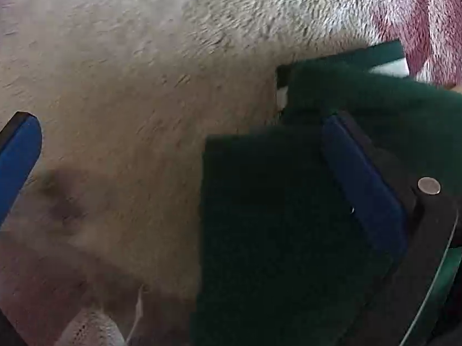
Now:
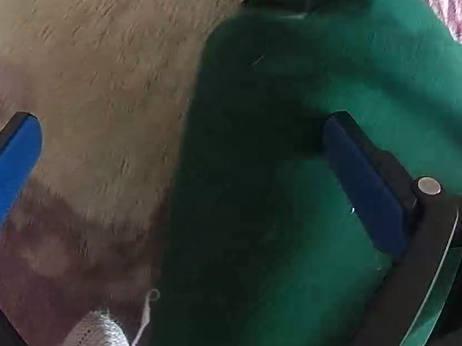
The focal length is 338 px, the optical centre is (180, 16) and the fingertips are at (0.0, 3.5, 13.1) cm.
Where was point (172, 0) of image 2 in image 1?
[245, 102]
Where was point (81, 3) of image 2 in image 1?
[156, 113]
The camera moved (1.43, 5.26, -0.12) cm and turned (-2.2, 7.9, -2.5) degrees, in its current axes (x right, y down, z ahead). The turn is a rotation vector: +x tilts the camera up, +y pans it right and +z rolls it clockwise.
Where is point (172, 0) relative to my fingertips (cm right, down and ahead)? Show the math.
Match in image 1: (245, 102)
Lens distortion: small
With the camera's turn undone = (245, 102) rotated by (2.2, -7.9, 2.5) degrees = (194, 89)
Disparity in y = 89 - 0 = 89 px
Pixels from centre = 89 - 16 = 73 px
Depth = (focal length · move down - pixels from centre · move ahead) / disparity = (338 · 5.26 - 73 · (-0.12)) / 89 = (1777.88 - (-8.76)) / 89 = 1786.64 / 89 = 20.1 cm
Right of the camera = (x - centre x) · depth / focal length = (172 - 180) · 20.1 / 338 = -0.5 cm
Down from the camera = (y - centre y) · depth / focal length = (0 - 16) · 20.1 / 338 = -1.0 cm
Offset = (right, down, depth) - fingertips = (-0.5, -1.0, 20.1) - (0.0, 3.5, 13.1) = (-0.5, -4.5, 7.0) cm
Between the fingers? no
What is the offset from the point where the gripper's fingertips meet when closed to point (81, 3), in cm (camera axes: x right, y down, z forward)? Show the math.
Match in image 1: (156, 113)
Lens distortion: small
With the camera's turn undone = (156, 113) rotated by (2.2, -7.9, 2.5) degrees = (105, 99)
Disparity in y = 99 - 3 = 96 px
Pixels from centre = 99 - 16 = 83 px
Depth = (focal length · move down - pixels from centre · move ahead) / disparity = (338 · 5.26 - 83 · (-0.12)) / 96 = (1777.88 - (-9.96)) / 96 = 1787.84 / 96 = 18.6 cm
Right of the camera ≈ -5.6 cm
Down from the camera ≈ -0.7 cm
Offset = (right, down, depth) - fingertips = (-5.6, -0.7, 18.6) - (0.0, 3.5, 13.1) = (-5.6, -4.2, 5.5) cm
Between the fingers? no
